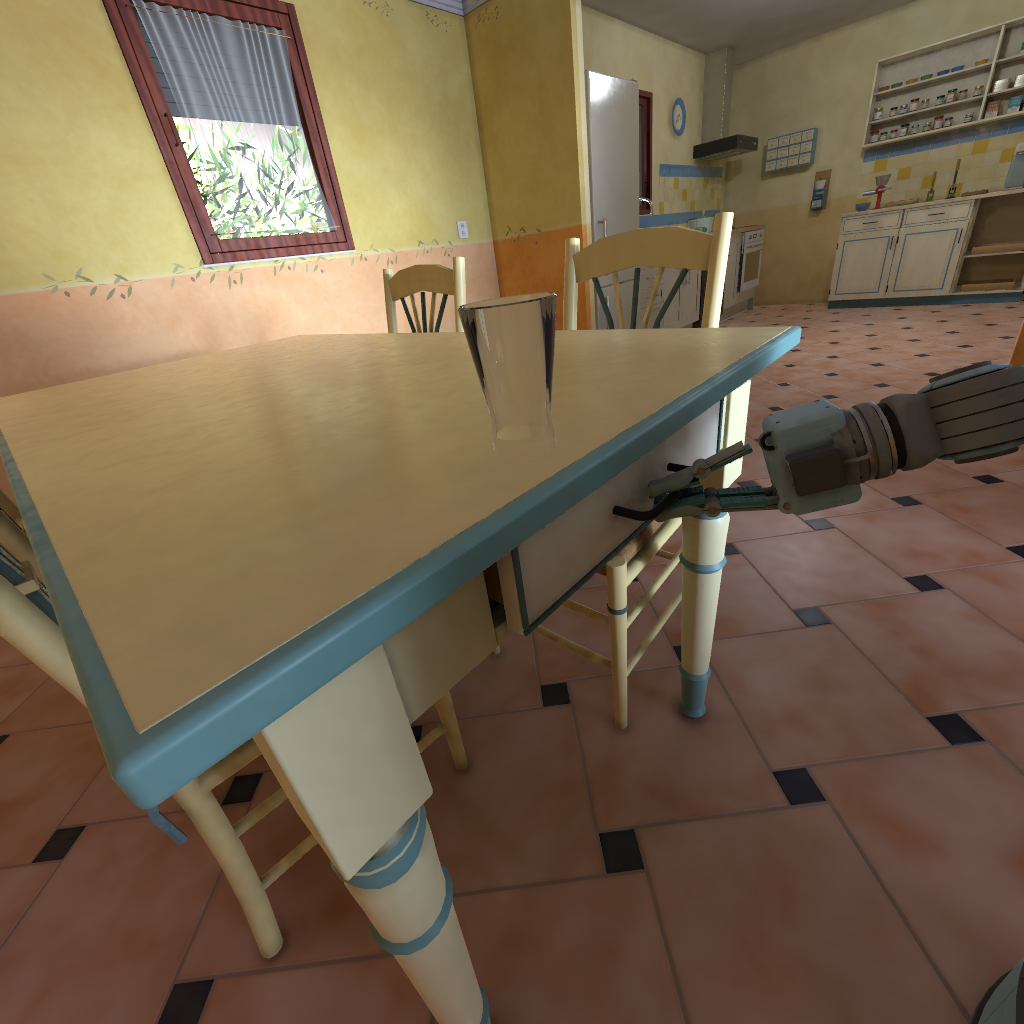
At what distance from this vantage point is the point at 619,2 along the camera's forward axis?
3.520 m

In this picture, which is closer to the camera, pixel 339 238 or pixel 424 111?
pixel 339 238

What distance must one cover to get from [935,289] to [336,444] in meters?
6.269

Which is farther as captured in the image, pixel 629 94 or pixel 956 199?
pixel 956 199

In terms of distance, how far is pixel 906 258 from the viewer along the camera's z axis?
4611mm

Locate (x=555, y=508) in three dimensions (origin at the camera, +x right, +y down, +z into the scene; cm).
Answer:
(3.0, -0.2, 32.8)

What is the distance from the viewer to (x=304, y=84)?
2.291 metres

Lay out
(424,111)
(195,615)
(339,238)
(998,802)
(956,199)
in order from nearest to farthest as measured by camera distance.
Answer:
(195,615)
(998,802)
(339,238)
(424,111)
(956,199)

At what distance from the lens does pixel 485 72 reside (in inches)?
113.22

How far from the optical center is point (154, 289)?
2060mm

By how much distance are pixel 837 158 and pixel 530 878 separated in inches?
275.35

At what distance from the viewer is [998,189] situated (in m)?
4.414

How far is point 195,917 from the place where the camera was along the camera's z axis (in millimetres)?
831

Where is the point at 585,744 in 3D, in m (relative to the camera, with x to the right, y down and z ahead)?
(0.159, 0.502, 1.024)

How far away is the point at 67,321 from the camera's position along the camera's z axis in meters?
1.886

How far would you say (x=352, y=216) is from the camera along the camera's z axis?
2609mm

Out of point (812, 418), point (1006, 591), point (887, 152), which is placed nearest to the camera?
point (812, 418)

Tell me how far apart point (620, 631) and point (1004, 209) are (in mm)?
6414

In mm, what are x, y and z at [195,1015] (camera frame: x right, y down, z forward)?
(-478, 761, 716)

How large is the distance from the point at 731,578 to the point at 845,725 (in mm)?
519

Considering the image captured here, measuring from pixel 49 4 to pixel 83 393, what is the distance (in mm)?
1783

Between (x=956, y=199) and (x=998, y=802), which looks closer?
(x=998, y=802)

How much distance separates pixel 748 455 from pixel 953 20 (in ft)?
17.475
